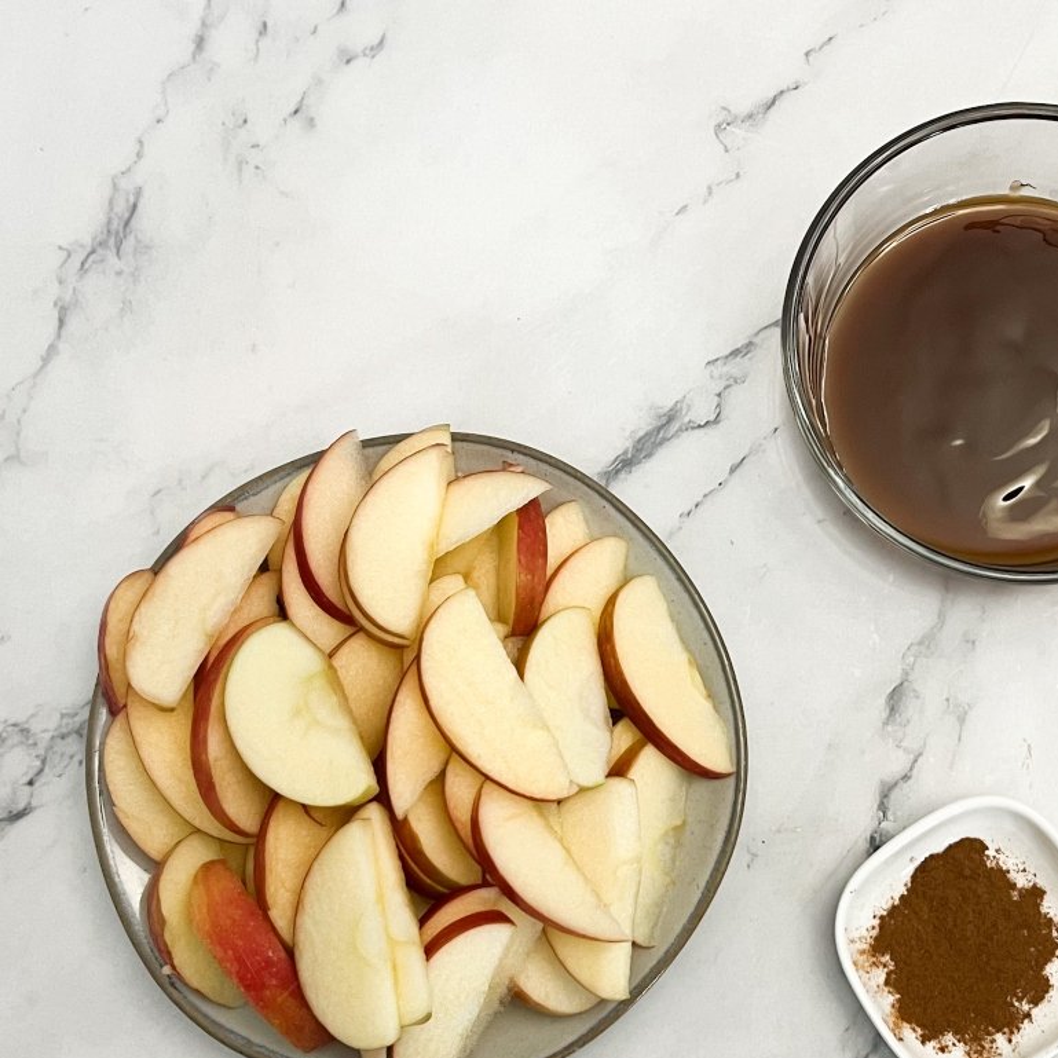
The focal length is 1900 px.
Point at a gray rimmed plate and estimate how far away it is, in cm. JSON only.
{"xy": [515, 1022], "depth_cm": 55.4}
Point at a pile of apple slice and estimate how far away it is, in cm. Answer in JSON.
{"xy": [402, 757], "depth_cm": 53.4}
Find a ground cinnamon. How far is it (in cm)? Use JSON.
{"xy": [963, 951], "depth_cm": 57.8}
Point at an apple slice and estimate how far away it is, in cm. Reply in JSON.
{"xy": [347, 943], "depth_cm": 52.2}
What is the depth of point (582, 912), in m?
0.531
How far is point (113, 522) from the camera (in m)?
0.601
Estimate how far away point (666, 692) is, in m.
0.554
